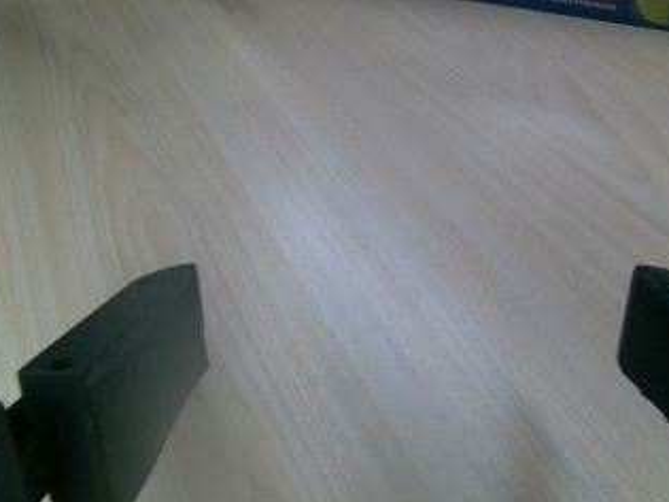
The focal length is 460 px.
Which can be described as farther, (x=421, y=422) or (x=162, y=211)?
(x=162, y=211)

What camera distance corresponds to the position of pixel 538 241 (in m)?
0.156

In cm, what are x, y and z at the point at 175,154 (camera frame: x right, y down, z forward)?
(-6.6, -4.0, 19.8)

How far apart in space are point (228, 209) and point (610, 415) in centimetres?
14.4

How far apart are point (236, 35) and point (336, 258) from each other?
0.149 meters

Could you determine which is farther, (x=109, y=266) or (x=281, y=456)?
(x=109, y=266)

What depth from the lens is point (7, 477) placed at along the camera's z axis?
52 millimetres

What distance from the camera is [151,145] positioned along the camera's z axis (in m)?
0.203

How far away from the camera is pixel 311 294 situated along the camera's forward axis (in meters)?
0.155

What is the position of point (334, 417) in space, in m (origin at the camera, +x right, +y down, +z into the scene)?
(0.000, 0.048, 0.132)

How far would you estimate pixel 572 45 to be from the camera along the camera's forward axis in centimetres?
21.1

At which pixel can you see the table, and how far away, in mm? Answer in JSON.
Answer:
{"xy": [366, 211], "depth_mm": 171}

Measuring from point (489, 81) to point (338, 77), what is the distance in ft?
0.226

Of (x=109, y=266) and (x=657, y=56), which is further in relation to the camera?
(x=657, y=56)

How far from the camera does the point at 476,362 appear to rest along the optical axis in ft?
0.446

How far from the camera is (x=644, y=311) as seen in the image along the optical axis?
77 mm

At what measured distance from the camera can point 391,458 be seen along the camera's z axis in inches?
4.90

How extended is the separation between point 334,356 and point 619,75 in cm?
17.8
